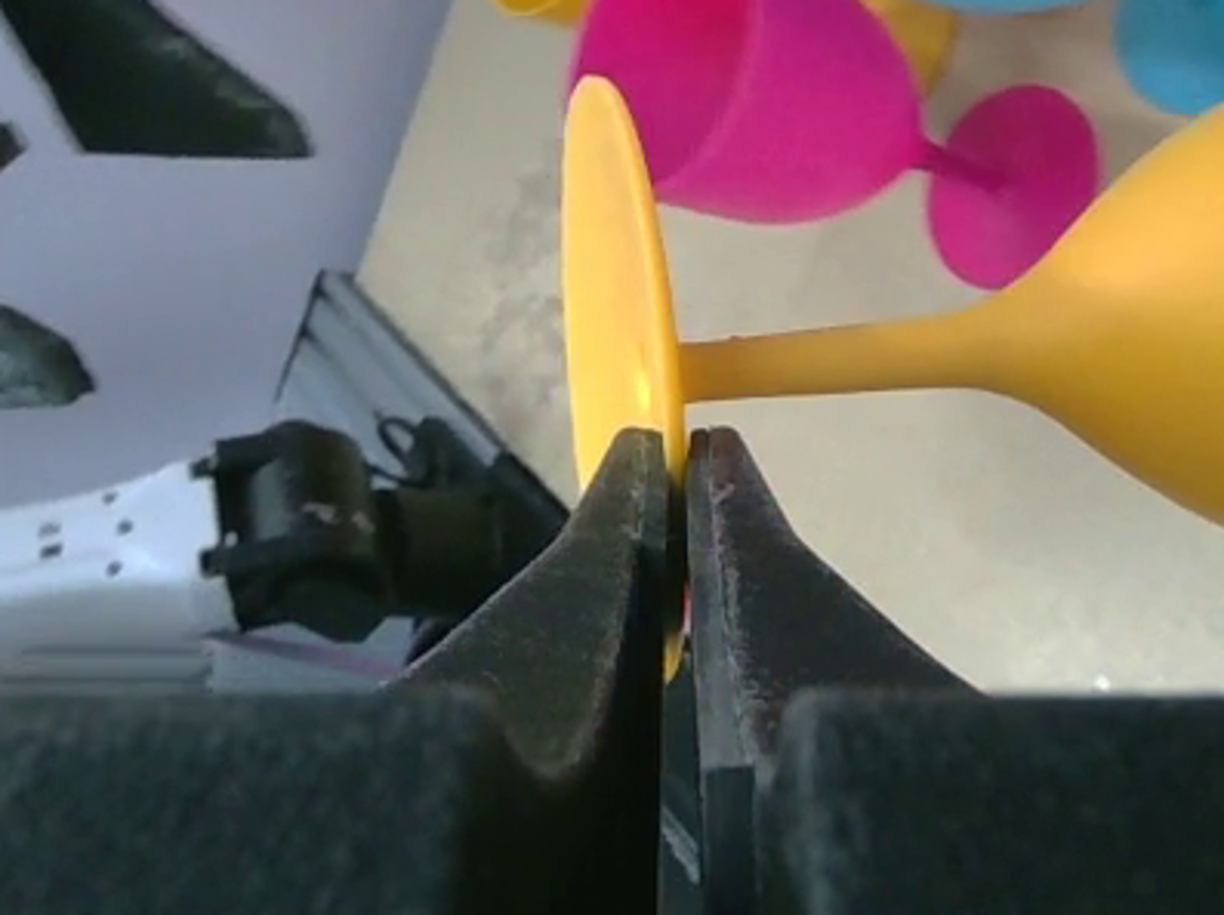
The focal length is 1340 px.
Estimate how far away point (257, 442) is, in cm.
59.7
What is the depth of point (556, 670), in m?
0.080
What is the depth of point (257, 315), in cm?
89.8
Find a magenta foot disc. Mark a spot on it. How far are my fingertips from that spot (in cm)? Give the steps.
Where the fingertips would meet: at (679, 445), depth ≈ 15.0 cm
Magenta foot disc: at (1018, 140), depth ≈ 47.7 cm
Forward = object depth − fingertip depth = 47.7 − 15.0 = 32.7 cm
Right of the fingertips ≈ 11.7 cm
Down from the fingertips ≈ -7.5 cm
Straight-line distance = √(forward² + right² + down²) = √(32.7² + 11.7² + (-7.5)²) = 35.5 cm
